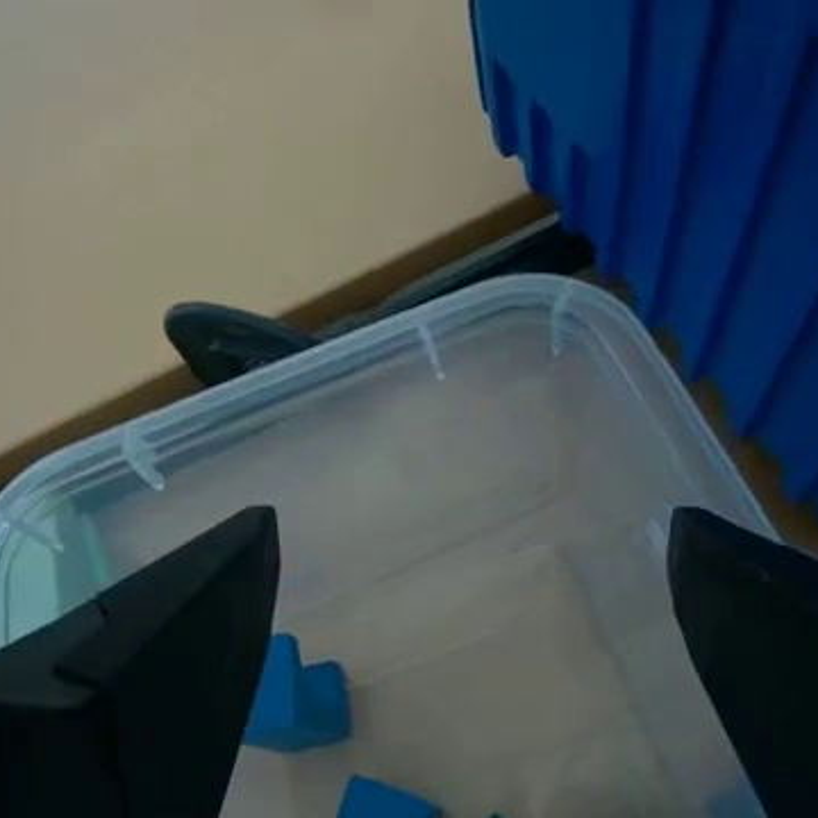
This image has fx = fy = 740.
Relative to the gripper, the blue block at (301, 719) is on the left.
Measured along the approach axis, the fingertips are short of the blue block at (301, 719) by 10 centimeters.
